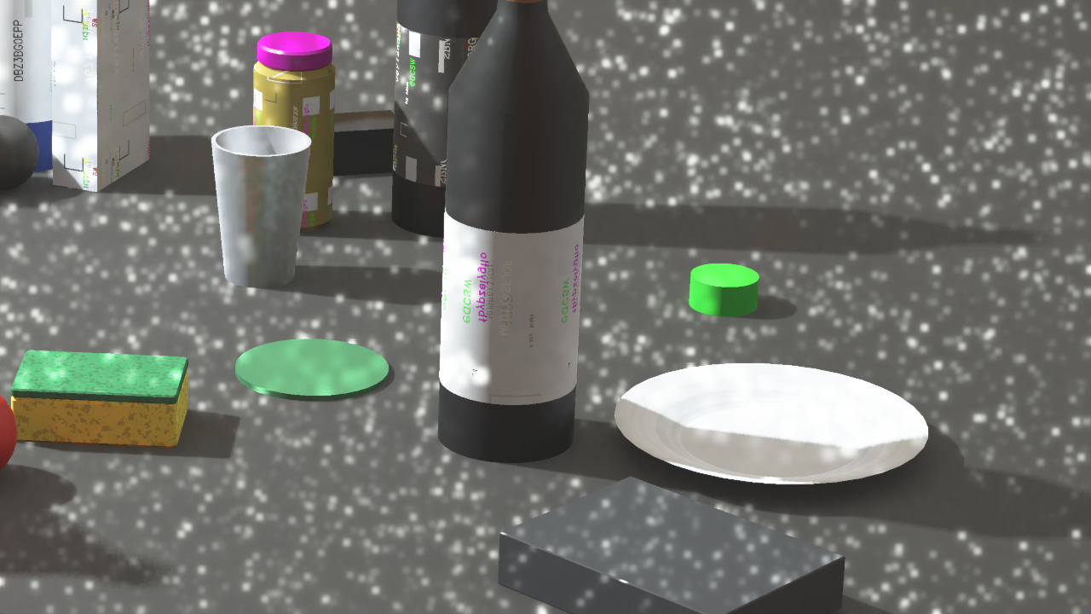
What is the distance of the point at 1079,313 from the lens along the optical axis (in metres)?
2.61

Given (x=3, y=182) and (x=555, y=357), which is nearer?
(x=555, y=357)

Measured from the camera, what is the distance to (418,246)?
2.69 meters

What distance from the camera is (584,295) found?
2607mm

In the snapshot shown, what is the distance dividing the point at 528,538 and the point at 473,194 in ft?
0.81

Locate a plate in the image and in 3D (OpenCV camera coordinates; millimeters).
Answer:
(771,423), at (148, 76, 2386)

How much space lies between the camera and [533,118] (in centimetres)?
223.7

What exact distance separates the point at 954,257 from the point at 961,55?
0.53 meters

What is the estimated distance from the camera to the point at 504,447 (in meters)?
2.31

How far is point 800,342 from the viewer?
8.324 feet

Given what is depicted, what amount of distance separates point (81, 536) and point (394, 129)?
24.39 inches

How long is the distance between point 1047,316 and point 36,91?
791 mm

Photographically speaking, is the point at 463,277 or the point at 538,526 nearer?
the point at 538,526

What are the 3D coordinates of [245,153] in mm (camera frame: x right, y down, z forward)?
(-215, -110, 2613)

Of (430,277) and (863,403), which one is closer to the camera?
(863,403)

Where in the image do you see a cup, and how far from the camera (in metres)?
(260, 201), 2.564 metres

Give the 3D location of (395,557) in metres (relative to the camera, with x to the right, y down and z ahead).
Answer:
(-0.090, 0.149, 2.177)

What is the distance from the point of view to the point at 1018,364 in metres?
2.51

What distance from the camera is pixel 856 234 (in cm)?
275.3
